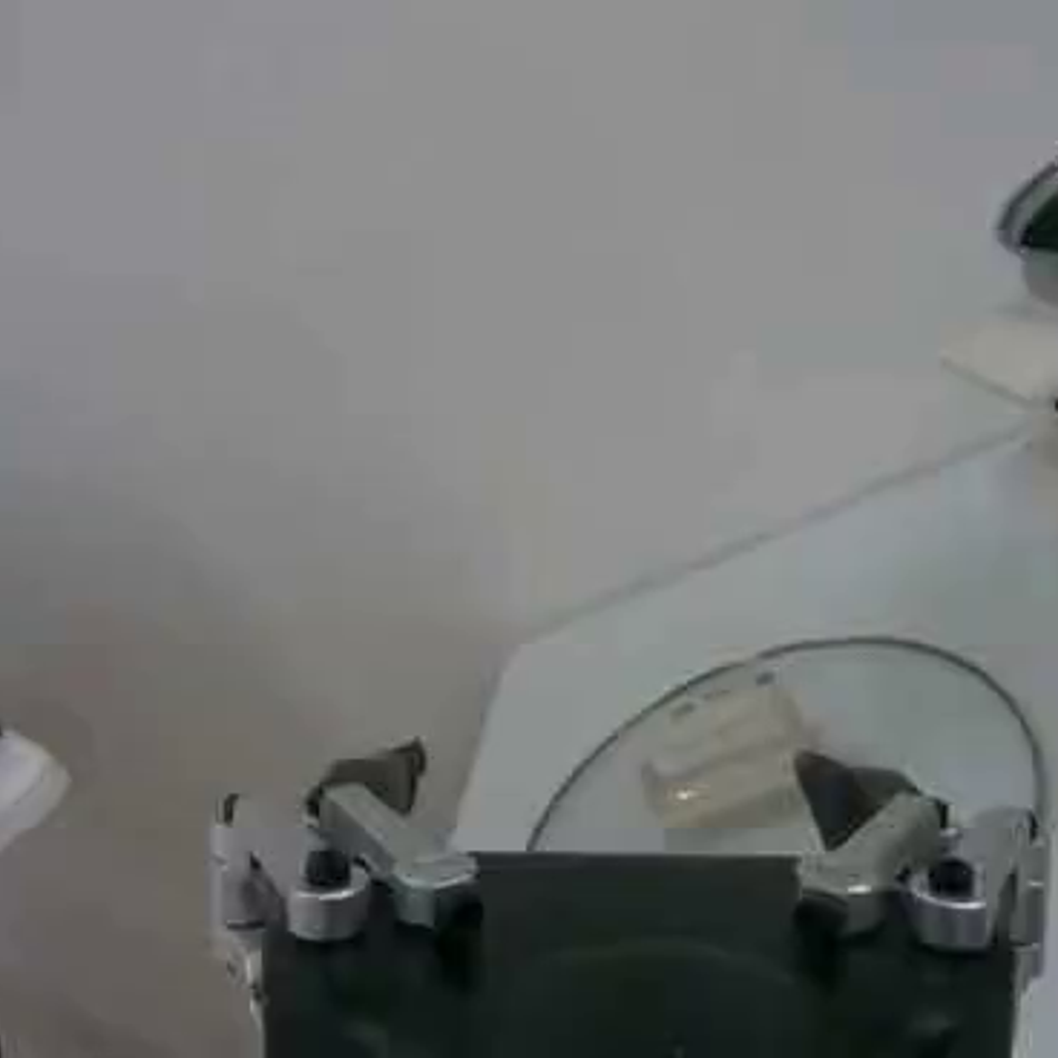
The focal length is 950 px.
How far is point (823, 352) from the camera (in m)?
0.698
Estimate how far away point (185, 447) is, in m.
0.796
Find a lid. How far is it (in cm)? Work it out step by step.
Location: (889, 702)
Endpoints: (556, 795), (1016, 705)
Span in the image = √((1016 − 556)² + (795 − 705)²) = 469 px
True span ≈ 27.6 cm
Distance from the camera = focal length × true span ÷ span in the image = 950 × 27.6 ÷ 469 = 55.9 cm
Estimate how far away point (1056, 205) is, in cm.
43.1
